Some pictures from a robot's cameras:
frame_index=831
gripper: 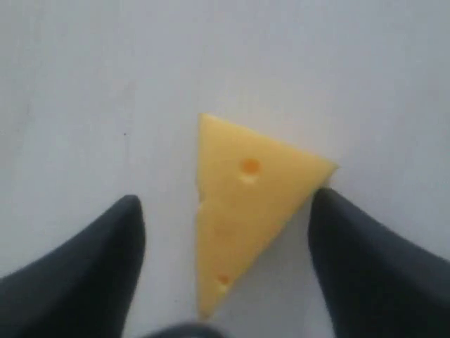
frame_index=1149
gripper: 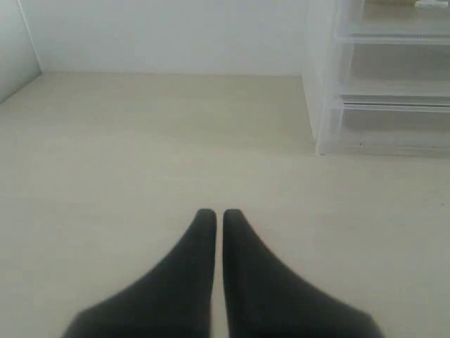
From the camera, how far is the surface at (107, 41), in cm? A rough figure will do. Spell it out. Sixty-five centimetres.
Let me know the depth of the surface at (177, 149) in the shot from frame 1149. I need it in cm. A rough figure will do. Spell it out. Forty-six centimetres.
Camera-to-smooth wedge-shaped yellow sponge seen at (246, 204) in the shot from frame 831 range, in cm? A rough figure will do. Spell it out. Twelve centimetres.
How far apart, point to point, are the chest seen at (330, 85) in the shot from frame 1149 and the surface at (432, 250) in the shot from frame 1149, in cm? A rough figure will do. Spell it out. Twenty centimetres.
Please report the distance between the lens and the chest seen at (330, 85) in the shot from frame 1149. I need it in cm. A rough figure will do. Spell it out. Forty-one centimetres.
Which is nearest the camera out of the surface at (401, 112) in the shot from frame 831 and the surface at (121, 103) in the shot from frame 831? The surface at (401, 112) in the shot from frame 831.
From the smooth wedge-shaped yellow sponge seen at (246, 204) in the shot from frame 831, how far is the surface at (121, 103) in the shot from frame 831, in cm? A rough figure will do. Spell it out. Eight centimetres.
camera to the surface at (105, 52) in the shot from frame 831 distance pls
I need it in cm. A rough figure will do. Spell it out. Seventeen centimetres.
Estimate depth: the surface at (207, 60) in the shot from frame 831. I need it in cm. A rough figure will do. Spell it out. Sixteen centimetres.
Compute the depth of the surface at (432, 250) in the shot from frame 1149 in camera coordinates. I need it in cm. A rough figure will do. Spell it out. Thirty-two centimetres.
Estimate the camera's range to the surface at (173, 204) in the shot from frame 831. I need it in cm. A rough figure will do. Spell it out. Sixteen centimetres.
